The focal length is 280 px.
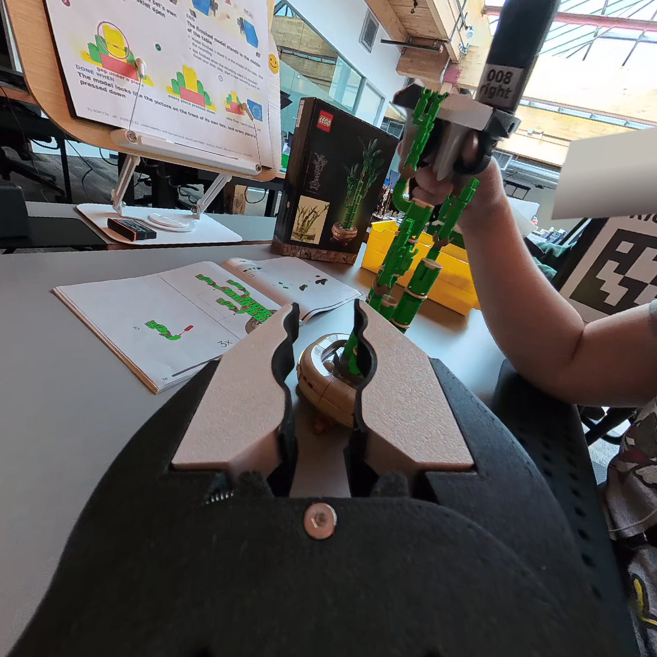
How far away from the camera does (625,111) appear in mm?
4154

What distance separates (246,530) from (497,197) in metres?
0.375

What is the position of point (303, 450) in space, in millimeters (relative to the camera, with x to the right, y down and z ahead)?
(-20, 96, 217)

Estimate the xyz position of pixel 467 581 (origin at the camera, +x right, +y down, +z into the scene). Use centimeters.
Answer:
(2.2, 4.0, 4.3)

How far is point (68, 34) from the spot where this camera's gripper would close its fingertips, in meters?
0.408

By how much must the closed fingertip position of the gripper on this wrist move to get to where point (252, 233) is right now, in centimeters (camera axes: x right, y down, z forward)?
(-17.1, -20.2, 47.2)

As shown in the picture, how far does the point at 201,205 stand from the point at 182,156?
178 mm

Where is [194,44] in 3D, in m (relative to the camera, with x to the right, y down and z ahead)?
(-0.180, -0.381, 0.370)

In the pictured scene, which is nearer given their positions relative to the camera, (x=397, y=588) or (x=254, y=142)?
(x=397, y=588)

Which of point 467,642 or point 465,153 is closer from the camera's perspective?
point 467,642

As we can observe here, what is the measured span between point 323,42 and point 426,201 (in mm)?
6159

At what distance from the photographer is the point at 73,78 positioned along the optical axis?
0.286 m

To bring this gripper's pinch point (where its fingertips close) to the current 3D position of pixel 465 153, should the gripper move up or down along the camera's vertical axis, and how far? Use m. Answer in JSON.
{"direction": "up", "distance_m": 0.147}

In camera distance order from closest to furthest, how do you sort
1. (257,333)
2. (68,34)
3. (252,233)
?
(257,333) → (68,34) → (252,233)

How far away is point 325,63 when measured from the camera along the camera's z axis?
4747mm

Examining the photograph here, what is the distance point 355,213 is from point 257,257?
0.758ft

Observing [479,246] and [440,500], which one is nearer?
[440,500]

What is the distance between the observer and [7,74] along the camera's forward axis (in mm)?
1030

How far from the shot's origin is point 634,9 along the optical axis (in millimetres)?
4057

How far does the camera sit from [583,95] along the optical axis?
171.26 inches

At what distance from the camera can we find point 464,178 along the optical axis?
12.09 inches

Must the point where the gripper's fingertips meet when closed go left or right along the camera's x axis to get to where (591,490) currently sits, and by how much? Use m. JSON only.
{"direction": "right", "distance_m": 0.238}

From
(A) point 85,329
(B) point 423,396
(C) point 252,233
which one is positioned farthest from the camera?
(C) point 252,233

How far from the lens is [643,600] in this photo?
0.646 ft

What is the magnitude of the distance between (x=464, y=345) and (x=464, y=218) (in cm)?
22.9

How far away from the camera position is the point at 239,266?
430mm

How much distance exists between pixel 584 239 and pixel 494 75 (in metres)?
0.487
